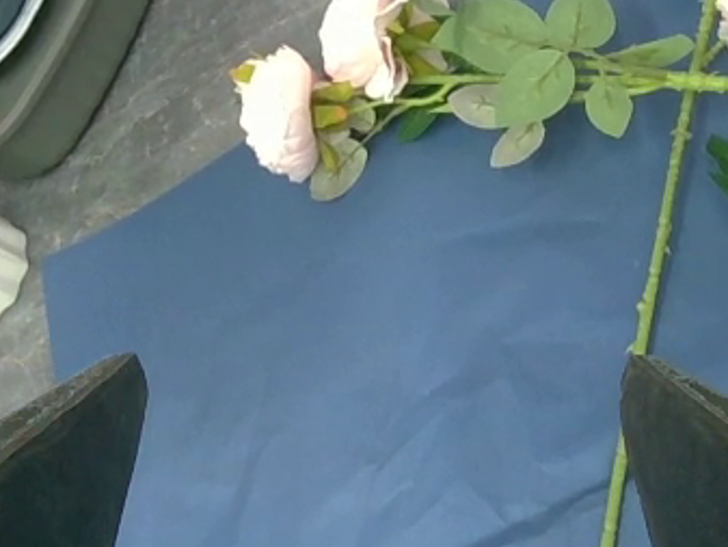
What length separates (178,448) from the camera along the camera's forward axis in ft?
1.49

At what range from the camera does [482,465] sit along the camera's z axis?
36.9cm

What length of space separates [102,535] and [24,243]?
488 mm

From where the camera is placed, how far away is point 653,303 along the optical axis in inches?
13.84

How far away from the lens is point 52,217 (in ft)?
1.88

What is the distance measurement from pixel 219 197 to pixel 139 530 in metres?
0.19

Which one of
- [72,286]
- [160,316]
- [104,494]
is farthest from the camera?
[72,286]

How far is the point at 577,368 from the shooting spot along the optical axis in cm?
36.3

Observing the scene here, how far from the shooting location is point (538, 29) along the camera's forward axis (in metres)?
0.38

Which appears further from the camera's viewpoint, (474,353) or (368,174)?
(368,174)

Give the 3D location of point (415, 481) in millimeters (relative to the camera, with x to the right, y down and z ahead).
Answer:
(24, 93, 382)

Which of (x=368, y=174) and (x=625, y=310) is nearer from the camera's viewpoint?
(x=625, y=310)

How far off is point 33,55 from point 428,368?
0.43m

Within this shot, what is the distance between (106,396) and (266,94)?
0.32 m

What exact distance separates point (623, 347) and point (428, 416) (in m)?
0.09

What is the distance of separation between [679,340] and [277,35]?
314 mm

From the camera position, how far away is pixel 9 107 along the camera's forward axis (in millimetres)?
635

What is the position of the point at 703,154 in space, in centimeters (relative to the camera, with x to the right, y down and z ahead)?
(15.0, -5.2, 36.6)

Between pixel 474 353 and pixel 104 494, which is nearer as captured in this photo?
pixel 104 494

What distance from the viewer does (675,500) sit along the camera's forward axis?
122 millimetres

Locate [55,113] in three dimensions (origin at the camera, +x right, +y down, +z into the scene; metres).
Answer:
(-0.200, -0.104, 0.550)

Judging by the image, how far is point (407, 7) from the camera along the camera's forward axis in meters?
0.42

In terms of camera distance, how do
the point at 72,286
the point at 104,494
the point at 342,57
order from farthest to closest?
1. the point at 72,286
2. the point at 342,57
3. the point at 104,494
